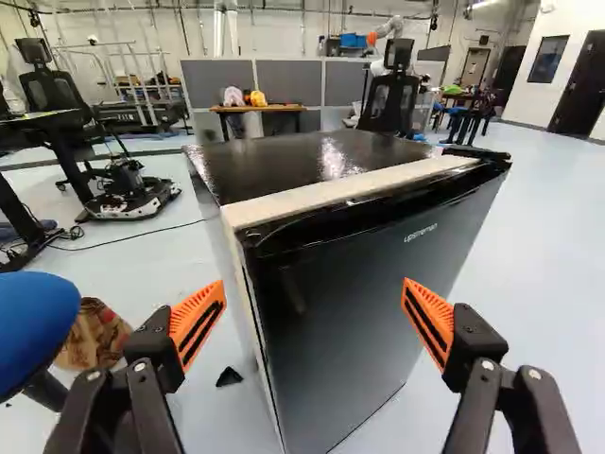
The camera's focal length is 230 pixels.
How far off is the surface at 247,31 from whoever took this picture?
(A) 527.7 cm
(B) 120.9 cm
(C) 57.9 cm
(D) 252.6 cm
(A)
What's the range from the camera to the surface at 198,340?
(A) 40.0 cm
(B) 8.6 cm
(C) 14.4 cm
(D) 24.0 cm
(C)
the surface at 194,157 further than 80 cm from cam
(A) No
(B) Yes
(A)
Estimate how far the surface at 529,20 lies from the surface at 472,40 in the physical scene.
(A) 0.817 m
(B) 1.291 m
(B)
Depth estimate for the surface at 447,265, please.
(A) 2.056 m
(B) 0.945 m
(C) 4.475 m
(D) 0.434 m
(D)
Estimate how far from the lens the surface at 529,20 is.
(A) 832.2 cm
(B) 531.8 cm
(B)
